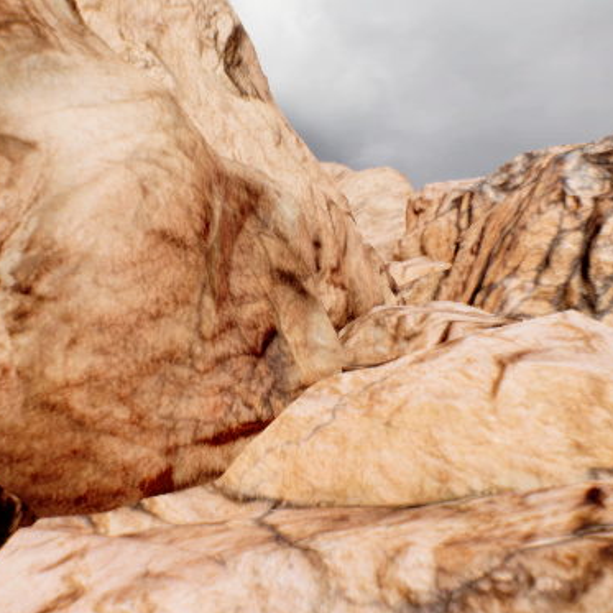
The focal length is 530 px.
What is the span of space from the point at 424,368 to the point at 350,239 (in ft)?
25.5

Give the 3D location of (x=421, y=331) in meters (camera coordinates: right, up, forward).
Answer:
(2.58, -0.52, 12.02)

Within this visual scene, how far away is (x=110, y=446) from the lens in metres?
8.34

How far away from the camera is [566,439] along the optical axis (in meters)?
7.92

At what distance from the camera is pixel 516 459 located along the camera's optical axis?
7.93 m

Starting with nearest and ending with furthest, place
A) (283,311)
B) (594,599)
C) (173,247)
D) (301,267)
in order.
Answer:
(594,599) < (173,247) < (283,311) < (301,267)

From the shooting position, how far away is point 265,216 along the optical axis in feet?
38.2

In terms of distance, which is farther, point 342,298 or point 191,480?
point 342,298

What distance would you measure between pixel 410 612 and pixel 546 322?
6909mm

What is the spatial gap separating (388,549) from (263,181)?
8258 mm

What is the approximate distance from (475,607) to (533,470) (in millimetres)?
3404

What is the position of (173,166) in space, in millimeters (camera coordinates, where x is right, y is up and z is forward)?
(-2237, 2354, 8603)

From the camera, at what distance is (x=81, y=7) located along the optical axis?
14916 mm

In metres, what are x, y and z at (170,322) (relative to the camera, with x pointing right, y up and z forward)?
(-2.21, -0.24, 8.43)

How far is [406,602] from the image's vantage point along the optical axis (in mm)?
5189

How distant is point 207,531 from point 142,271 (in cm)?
394

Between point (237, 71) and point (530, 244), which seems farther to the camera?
point (530, 244)

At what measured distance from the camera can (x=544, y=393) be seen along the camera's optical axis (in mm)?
8488

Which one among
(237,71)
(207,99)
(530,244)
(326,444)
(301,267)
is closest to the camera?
(326,444)

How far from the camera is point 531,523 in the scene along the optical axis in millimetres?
5622

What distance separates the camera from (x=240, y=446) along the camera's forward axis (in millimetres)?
9810

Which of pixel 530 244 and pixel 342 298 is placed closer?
pixel 342 298

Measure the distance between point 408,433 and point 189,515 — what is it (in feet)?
12.6
